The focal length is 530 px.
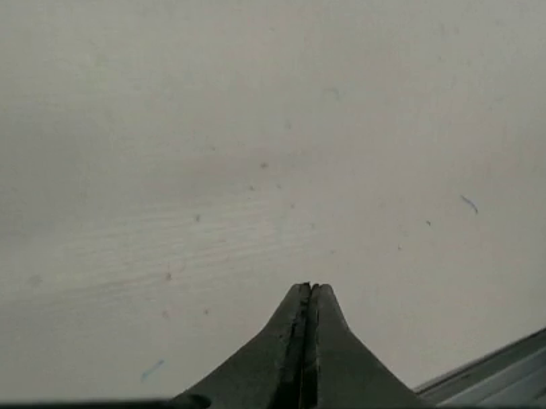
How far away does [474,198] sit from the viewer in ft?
1.274

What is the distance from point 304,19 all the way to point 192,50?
7.1 centimetres

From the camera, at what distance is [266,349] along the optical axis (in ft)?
0.320

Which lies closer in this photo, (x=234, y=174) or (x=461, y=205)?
(x=234, y=174)

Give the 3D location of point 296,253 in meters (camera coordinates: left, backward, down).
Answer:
(-0.015, -0.329, 0.031)

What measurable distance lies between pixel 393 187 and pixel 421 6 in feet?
0.411

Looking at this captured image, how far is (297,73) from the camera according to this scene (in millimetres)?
313

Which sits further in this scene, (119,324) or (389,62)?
(389,62)

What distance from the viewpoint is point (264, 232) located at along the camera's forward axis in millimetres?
317

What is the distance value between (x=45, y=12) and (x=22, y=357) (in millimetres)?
165

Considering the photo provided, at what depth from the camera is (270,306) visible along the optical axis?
32.6 centimetres

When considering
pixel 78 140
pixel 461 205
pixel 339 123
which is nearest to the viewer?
pixel 78 140

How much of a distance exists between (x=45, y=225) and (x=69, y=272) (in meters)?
0.026

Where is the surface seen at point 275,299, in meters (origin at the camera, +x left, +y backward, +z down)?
(-0.002, -0.326, 0.058)

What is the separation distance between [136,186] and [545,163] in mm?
331

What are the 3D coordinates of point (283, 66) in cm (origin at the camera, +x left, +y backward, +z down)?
(-0.6, -30.9, -8.1)

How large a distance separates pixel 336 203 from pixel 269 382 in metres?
0.260

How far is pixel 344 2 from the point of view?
1.052 ft

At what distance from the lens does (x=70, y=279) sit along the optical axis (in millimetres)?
276

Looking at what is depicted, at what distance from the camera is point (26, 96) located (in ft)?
0.847

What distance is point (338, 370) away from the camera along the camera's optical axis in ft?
0.279

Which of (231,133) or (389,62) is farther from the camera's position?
(389,62)

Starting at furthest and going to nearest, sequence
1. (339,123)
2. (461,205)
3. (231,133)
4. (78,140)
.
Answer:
(461,205) → (339,123) → (231,133) → (78,140)
